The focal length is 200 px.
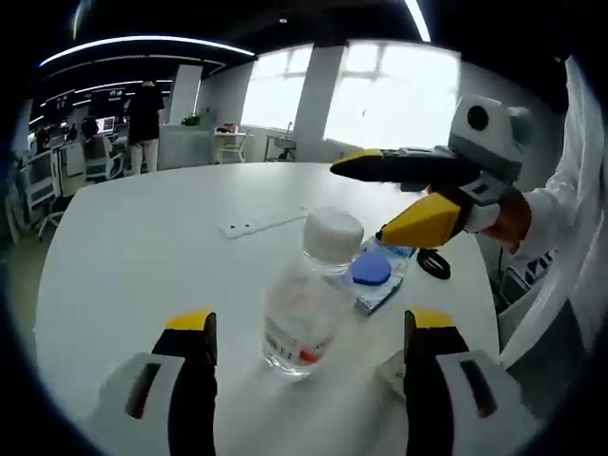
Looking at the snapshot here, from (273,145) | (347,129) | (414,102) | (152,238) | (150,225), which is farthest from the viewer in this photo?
(273,145)

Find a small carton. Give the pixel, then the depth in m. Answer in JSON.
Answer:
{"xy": [390, 365], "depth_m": 0.159}

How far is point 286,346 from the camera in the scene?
12.4 cm

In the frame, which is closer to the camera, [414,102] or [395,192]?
[395,192]

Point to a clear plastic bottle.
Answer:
(306, 308)

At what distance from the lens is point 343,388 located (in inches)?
6.41

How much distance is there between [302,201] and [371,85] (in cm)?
258.8

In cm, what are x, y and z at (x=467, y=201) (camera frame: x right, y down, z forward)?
(9.8, -1.5, 9.5)

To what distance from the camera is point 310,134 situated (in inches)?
116.79

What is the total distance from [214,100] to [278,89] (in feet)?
9.250

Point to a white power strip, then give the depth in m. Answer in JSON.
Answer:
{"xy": [258, 226], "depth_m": 0.436}

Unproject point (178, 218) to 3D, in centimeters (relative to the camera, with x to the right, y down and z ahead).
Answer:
(-30.4, -1.9, 38.7)

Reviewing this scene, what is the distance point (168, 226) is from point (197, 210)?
101 millimetres

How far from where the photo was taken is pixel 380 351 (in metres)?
0.213

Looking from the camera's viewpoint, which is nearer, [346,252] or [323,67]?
[346,252]

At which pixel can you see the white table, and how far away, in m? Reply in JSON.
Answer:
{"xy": [143, 256], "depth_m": 0.254}

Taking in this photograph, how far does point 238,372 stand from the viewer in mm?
157

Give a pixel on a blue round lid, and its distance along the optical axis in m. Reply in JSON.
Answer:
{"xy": [372, 272], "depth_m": 0.348}

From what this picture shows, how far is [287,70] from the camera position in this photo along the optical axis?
9.694ft

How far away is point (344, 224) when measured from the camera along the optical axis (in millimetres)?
103

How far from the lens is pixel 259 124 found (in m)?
3.683

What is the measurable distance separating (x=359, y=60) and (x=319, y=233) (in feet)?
10.810
